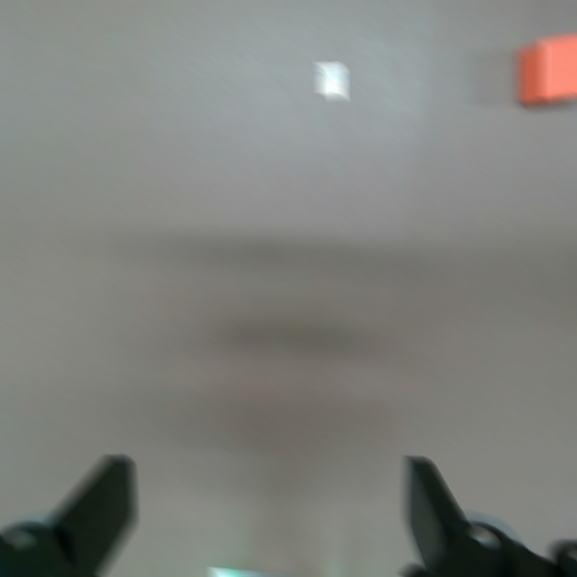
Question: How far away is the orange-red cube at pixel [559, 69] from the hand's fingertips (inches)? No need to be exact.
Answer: 17 inches.

